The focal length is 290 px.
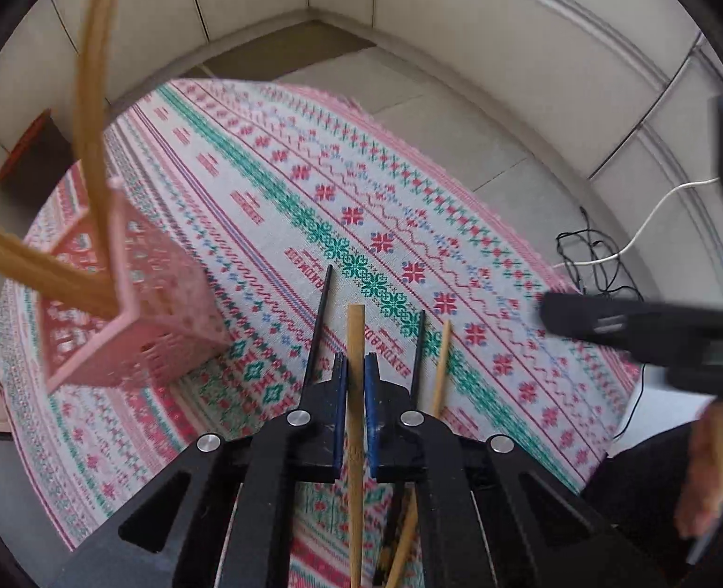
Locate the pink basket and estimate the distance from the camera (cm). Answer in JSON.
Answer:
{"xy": [138, 323], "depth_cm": 6.9}

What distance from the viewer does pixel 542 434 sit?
0.157 meters

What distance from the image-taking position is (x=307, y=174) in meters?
0.208

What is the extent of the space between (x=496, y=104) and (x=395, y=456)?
0.759 metres

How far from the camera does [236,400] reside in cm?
16.0

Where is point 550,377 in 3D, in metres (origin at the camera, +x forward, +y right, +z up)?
(0.169, 0.136, -0.060)

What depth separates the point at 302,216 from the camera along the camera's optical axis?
0.198 meters

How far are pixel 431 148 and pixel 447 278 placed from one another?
18.90 inches

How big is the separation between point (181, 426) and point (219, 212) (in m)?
0.159

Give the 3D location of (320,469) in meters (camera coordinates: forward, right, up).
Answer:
(0.064, -0.011, -0.045)

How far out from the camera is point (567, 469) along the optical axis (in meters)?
0.148

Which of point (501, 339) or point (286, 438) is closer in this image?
point (286, 438)

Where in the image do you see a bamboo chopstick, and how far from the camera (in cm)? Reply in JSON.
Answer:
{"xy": [356, 342], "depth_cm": 11.3}

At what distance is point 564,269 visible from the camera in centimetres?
47.7

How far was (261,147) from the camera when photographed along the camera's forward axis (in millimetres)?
218

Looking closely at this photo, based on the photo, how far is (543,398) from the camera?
0.165 meters

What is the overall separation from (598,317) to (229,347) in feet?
0.631

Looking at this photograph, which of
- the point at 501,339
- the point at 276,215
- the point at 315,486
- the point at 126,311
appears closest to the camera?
the point at 126,311

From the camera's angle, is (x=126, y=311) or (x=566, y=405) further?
(x=566, y=405)
